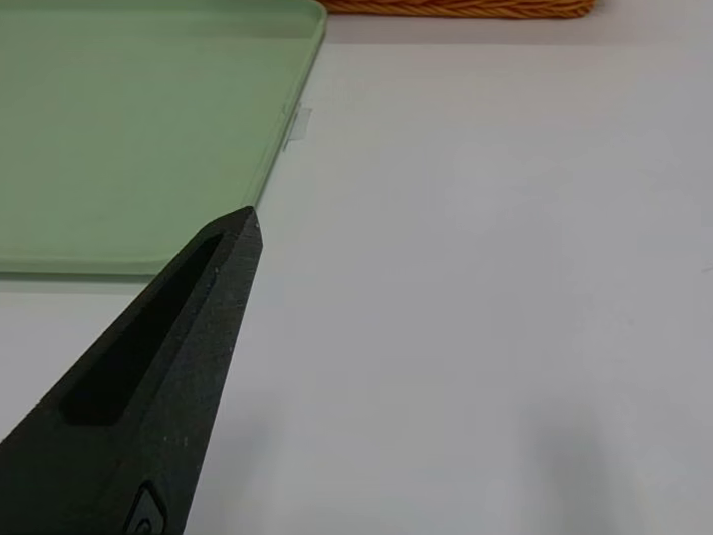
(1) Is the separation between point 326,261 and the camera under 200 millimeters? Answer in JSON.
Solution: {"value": false}
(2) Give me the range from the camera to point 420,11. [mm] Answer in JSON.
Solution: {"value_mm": 451}
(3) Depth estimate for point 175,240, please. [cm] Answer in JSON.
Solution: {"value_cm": 29.4}
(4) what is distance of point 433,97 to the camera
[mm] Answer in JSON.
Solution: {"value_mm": 371}
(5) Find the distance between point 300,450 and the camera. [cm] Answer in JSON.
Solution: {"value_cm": 21.6}
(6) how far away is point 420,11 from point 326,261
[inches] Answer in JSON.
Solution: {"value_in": 10.0}
